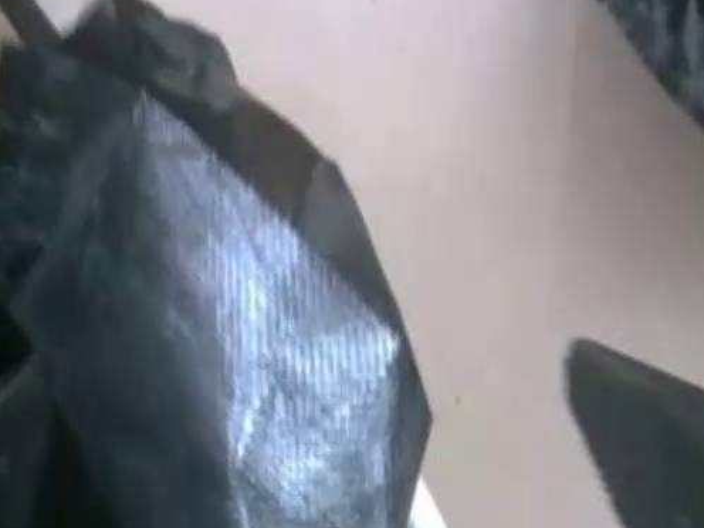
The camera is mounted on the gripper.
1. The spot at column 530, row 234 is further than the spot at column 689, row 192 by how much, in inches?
2.8 inches
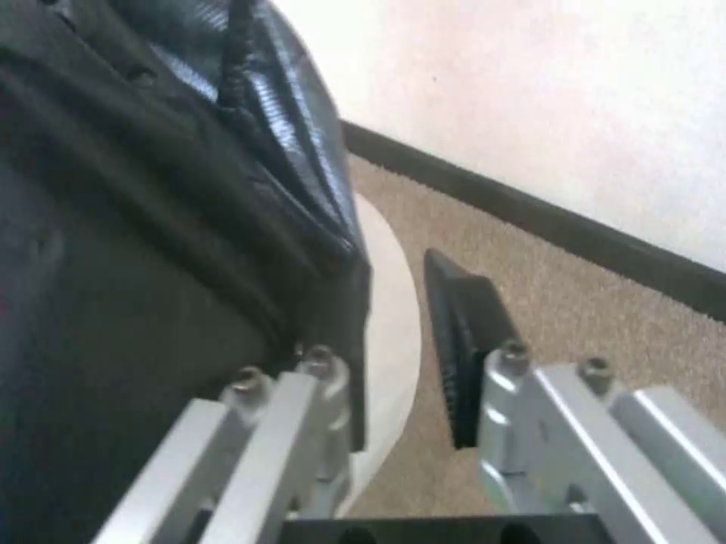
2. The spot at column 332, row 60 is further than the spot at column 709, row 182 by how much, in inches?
9.3 inches
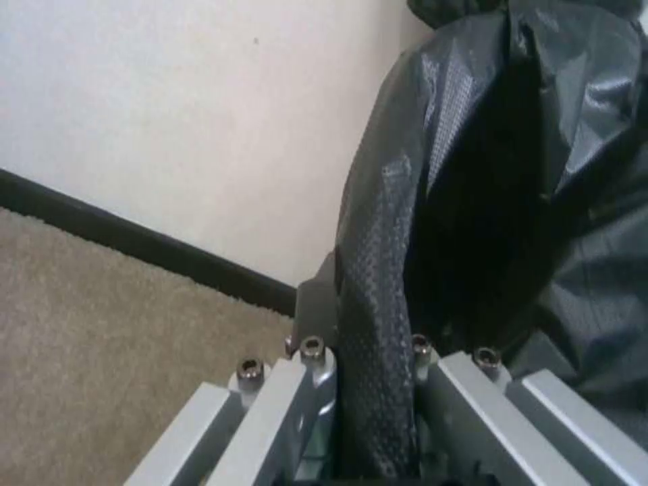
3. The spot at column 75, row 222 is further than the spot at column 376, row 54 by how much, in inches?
4.7 inches
